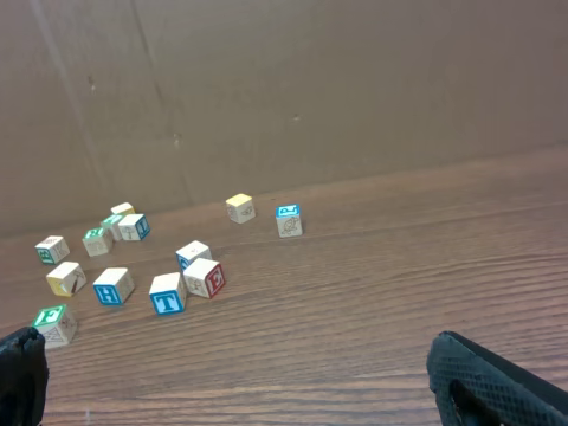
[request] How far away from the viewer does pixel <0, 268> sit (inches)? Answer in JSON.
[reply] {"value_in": 21.7}
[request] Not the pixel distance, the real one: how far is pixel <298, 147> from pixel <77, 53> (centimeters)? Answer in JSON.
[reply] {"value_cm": 35.8}
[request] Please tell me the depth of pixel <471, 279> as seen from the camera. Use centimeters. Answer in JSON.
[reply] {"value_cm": 37.7}
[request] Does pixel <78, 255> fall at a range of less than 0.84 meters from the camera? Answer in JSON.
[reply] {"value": true}
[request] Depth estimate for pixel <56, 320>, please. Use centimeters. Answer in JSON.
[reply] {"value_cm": 36.6}
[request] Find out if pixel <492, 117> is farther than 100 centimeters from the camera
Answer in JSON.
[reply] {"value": false}
